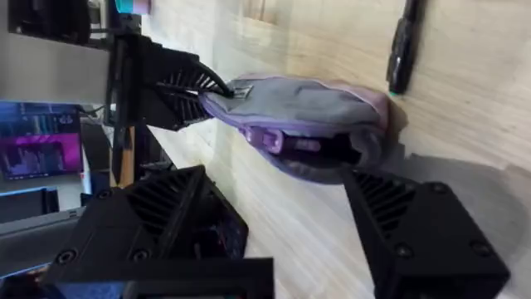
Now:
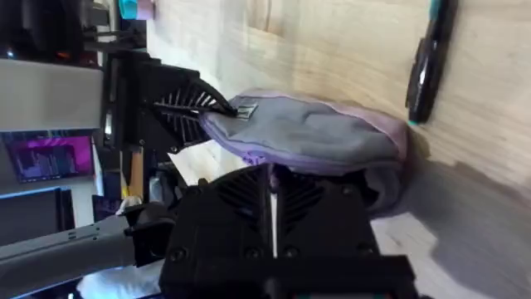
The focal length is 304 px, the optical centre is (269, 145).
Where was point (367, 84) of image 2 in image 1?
[353, 63]
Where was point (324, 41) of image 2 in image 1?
[315, 26]
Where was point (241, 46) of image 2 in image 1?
[237, 35]
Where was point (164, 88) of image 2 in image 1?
[167, 68]
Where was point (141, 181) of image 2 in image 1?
[131, 179]
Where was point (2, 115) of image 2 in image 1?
[18, 86]
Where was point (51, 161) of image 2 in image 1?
[38, 158]
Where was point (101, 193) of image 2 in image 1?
[89, 192]
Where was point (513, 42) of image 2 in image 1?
[474, 19]
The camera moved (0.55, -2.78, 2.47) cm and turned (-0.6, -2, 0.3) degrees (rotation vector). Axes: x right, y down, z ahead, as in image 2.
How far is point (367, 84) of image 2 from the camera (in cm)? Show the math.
In image 1: (353, 63)
Lens distortion: small
Without the rotation = (353, 63) rotated by (0.6, 2, -0.3) degrees = (364, 58)
Shift in y = 58 − 84 = -26 px
Pixels from centre = 58 − 145 = -87 px
Depth = (focal length × move down − pixels from centre × move ahead) ÷ shift = (304 × (-2.78) − (-87) × 2.47) ÷ (-26) = (-845.12 − (-214.89)) ÷ (-26) = -630.23 ÷ (-26) = 24.2 cm
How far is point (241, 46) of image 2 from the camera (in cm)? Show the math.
In image 1: (237, 35)
Lens distortion: small
Without the rotation = (237, 35) rotated by (0.6, 2, -0.3) degrees = (247, 32)
Shift in y = 32 − 46 = -14 px
Pixels from centre = 32 − 145 = -113 px
Depth = (focal length × move down − pixels from centre × move ahead) ÷ shift = (304 × (-2.78) − (-113) × 2.47) ÷ (-14) = (-845.12 − (-279.11)) ÷ (-14) = -566.01 ÷ (-14) = 40.4 cm
